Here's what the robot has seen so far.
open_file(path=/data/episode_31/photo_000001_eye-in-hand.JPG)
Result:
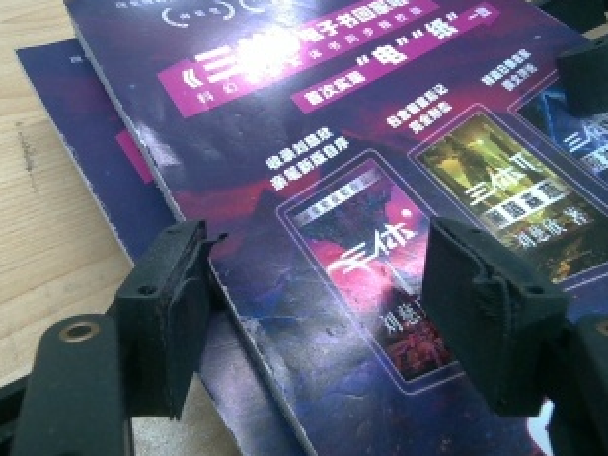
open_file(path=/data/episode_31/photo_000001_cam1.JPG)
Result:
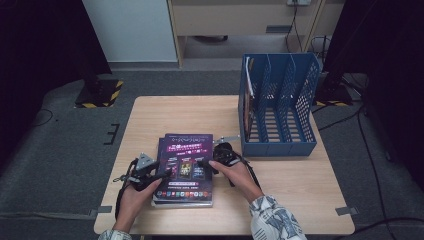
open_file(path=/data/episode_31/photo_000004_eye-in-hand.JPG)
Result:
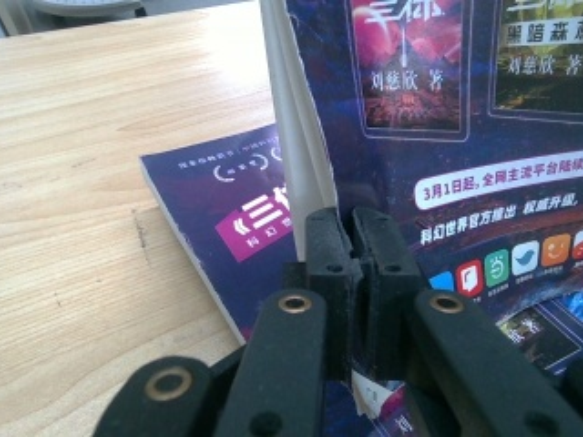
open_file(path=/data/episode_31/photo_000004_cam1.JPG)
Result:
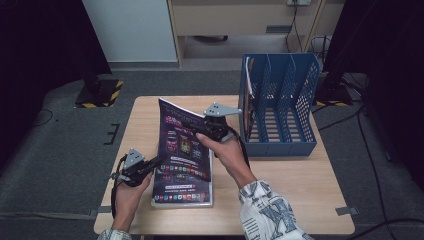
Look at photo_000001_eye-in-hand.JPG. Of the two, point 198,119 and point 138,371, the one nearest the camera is point 138,371.
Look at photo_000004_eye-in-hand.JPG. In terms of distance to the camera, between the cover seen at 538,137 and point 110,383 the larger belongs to point 110,383.
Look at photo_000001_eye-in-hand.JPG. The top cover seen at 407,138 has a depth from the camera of 5.4 inches.
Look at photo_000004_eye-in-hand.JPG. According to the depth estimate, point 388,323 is 3.1 inches from the camera.
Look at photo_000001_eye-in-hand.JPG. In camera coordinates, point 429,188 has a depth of 4.8 inches.
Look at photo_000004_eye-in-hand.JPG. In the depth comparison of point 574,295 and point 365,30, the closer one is point 365,30.
